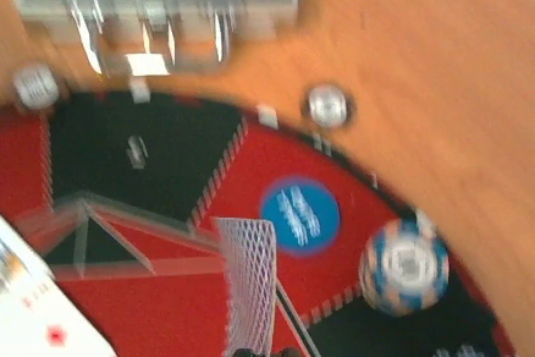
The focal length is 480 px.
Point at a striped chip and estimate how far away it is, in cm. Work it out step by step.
Position in the image: (404, 264)
Endpoints: (359, 281), (447, 252)
Size in the image = √((447 − 359)² + (281 − 252)²) = 93 px
True size ≈ 5.0 cm
Depth = focal length × true size ÷ size in the image = 480 × 5.0 ÷ 93 = 25.8 cm
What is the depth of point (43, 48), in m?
0.361
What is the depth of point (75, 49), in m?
0.361
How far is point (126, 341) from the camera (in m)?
0.260
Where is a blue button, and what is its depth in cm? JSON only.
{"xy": [301, 209], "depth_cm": 29.8}
